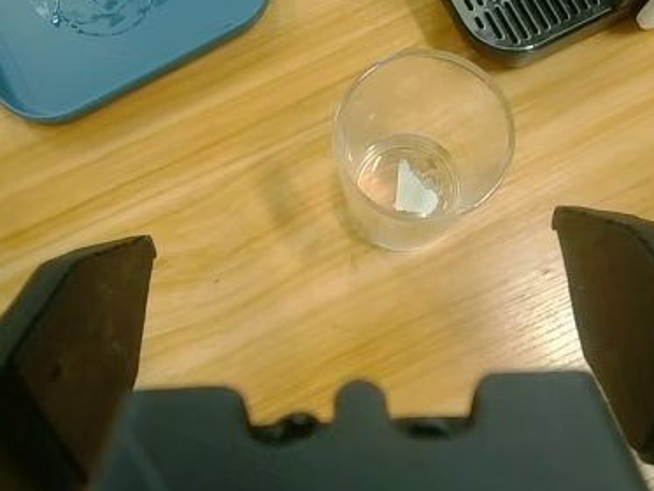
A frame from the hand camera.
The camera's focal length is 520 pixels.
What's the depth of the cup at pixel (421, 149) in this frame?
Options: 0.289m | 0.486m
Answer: 0.289m
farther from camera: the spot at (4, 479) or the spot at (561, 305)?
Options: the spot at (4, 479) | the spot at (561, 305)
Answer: the spot at (561, 305)
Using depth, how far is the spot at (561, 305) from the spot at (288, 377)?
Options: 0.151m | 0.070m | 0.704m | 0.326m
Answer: 0.151m
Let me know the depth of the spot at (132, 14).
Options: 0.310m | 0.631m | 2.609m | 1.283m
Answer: 0.310m
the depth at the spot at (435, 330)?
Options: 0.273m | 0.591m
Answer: 0.273m
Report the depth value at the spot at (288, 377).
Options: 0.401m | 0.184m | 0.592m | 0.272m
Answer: 0.272m
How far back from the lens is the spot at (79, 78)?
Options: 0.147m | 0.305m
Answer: 0.305m
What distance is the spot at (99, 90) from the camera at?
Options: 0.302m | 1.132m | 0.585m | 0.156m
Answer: 0.302m
